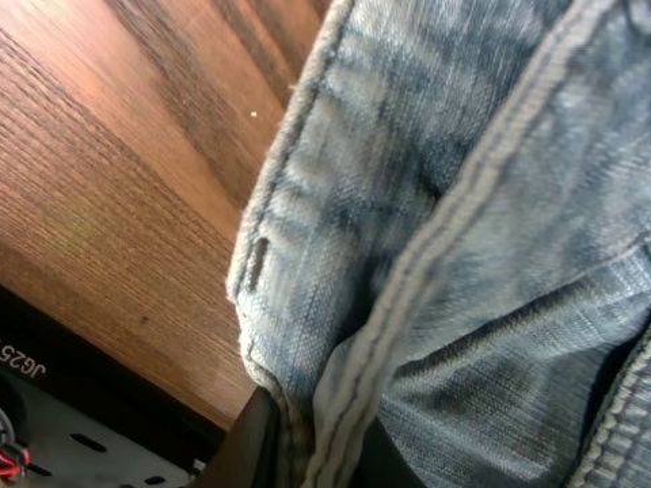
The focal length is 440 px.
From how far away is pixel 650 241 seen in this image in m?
0.135

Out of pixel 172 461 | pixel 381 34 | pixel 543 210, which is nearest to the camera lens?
pixel 381 34

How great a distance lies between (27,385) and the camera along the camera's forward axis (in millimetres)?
141

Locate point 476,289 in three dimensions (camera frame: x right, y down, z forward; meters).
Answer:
(0.046, 0.014, 0.137)

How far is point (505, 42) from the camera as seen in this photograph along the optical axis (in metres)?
0.104

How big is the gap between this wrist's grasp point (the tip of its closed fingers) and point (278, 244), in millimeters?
42

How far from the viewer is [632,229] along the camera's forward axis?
0.435 ft

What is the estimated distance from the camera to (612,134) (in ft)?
0.380

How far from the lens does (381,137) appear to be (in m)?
0.113

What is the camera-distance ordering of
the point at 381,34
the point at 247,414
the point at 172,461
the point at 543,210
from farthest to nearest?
1. the point at 172,461
2. the point at 543,210
3. the point at 381,34
4. the point at 247,414

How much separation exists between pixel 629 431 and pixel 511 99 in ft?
0.501

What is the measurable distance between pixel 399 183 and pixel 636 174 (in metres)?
0.066

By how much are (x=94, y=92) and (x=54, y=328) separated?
0.100m

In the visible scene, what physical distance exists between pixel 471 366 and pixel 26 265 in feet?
0.520

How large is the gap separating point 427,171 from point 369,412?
6.9cm

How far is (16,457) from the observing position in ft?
0.454

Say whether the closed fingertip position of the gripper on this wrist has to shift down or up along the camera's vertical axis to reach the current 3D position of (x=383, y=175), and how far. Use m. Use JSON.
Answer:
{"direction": "up", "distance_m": 0.052}

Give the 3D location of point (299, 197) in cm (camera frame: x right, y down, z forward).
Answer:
(-0.7, -1.2, 11.6)

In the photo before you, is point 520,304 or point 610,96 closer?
point 610,96

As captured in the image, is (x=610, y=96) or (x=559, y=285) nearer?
(x=610, y=96)

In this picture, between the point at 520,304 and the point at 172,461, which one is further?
the point at 172,461

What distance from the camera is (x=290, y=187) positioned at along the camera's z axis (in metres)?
0.115

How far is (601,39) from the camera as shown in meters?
0.103

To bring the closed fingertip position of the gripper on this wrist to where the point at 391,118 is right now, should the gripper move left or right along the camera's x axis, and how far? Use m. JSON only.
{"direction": "right", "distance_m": 0.020}

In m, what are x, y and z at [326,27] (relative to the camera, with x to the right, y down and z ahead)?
(0.000, -0.050, 0.101)

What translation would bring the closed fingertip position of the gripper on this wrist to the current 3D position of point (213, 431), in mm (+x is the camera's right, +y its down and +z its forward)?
(-48, 53, 107)

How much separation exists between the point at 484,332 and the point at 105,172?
0.426ft
